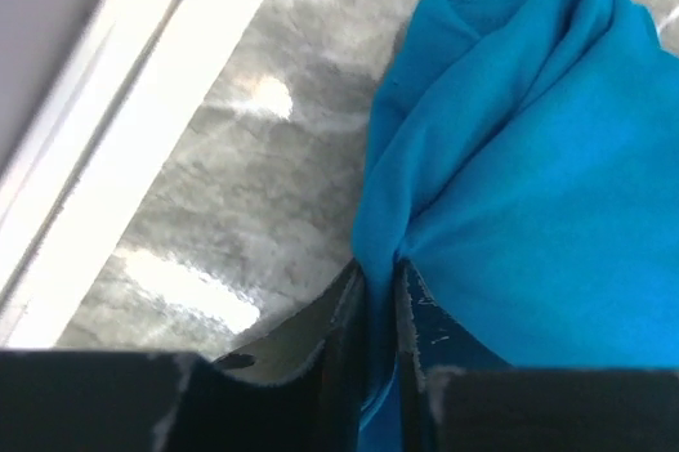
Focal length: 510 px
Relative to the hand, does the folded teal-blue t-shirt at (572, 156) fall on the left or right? right
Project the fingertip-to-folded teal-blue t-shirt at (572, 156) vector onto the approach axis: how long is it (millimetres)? 29 millimetres
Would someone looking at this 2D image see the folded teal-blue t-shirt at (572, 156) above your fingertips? yes
